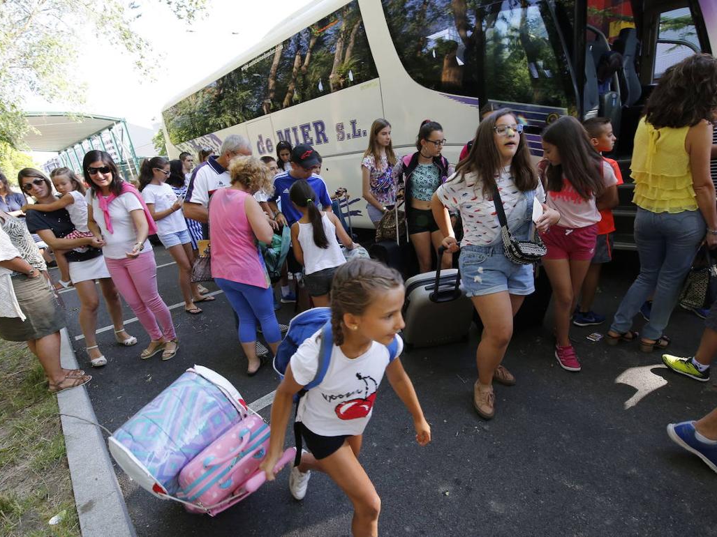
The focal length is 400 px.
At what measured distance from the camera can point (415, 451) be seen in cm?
243

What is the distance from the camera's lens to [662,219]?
2.78m

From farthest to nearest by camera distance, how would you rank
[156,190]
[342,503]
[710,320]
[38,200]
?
[156,190] > [38,200] > [710,320] > [342,503]

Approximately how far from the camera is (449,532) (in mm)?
1916

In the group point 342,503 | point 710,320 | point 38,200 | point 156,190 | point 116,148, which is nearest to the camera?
point 342,503

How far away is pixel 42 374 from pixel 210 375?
103 inches

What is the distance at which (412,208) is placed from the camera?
12.6 ft

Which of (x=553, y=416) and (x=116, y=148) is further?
(x=116, y=148)

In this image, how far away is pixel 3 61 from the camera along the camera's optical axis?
9903mm

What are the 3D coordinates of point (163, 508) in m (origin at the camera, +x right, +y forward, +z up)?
(-1.08, 2.23, -1.33)

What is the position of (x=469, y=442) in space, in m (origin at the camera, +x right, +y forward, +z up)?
(0.68, 2.45, -1.06)

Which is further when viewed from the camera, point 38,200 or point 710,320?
point 38,200

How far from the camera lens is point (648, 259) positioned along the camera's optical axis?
302 centimetres

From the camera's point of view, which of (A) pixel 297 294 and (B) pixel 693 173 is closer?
(B) pixel 693 173

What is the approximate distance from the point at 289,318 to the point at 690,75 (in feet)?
12.8

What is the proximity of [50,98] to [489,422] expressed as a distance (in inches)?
567

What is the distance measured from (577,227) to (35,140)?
44.7 m

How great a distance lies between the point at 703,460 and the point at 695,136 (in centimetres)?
190

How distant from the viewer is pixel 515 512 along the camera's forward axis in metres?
1.98

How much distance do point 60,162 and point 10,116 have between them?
4125cm

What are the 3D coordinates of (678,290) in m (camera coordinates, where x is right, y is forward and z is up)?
(2.34, 2.93, -0.16)

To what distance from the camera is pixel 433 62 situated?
494 centimetres

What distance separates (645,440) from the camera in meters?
2.32
